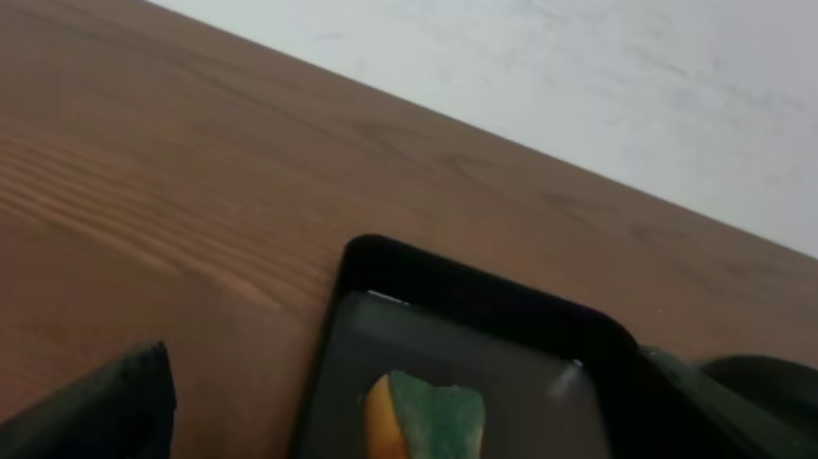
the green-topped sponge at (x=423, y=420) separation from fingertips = 16.8 centimeters
